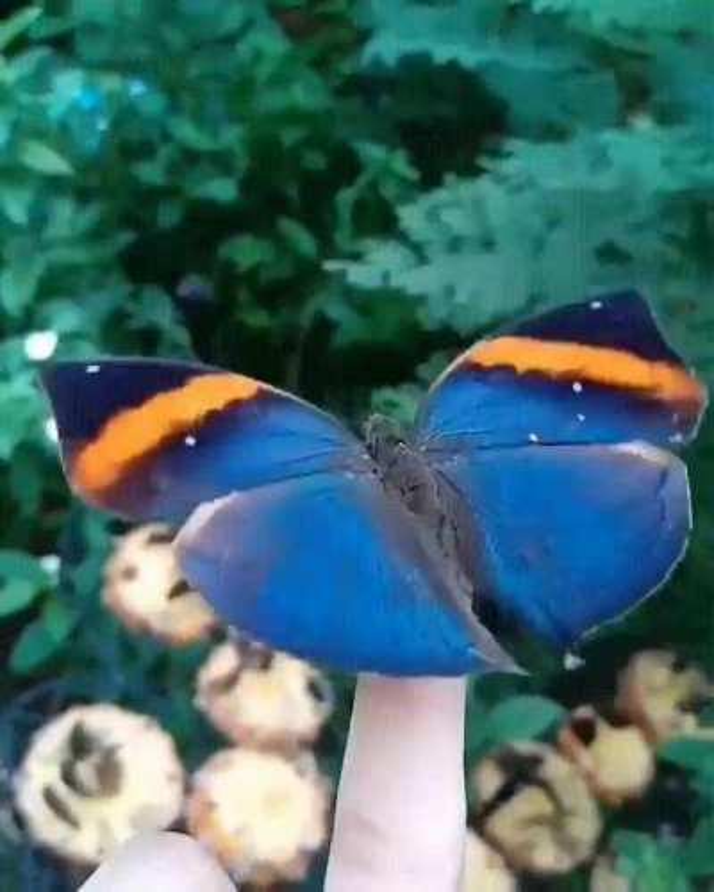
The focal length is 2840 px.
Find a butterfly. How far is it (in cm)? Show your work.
Position in the image: (407, 505)
Opposite edges: (81, 495), (686, 484)
Size in pixels = sqrt((686 - 81)^2 + (495 - 484)^2) = 605 px
Physical size ≈ 8.4 cm
Depth = focal length * physical size / size in pixels = 2840 * 8.4 / 605 = 39.4 cm
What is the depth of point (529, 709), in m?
0.512
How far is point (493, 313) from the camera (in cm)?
52.7
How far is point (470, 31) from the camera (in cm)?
58.1
